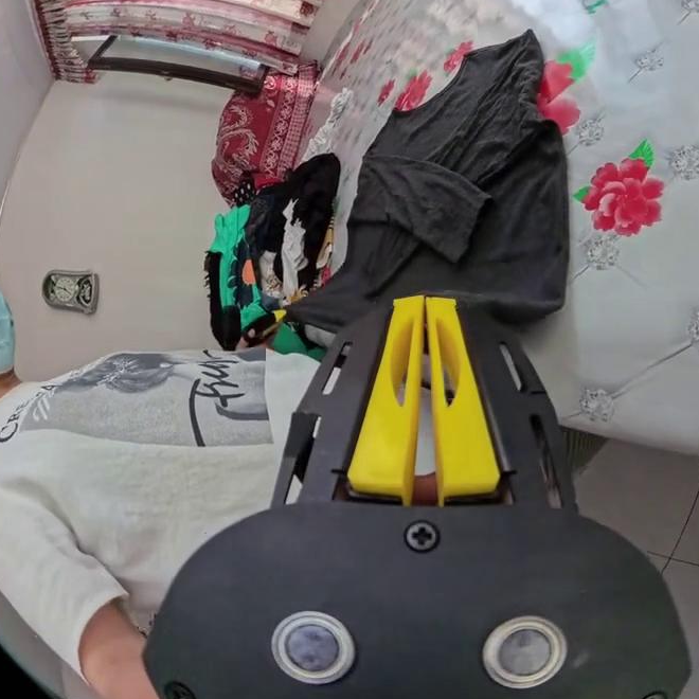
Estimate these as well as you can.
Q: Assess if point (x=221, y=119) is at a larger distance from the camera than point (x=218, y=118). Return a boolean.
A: false
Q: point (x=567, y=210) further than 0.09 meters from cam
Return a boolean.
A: true
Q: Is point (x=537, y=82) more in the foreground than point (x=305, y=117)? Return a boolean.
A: true
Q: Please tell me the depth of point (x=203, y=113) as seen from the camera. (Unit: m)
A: 2.00 meters
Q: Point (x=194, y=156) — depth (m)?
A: 2.12 meters
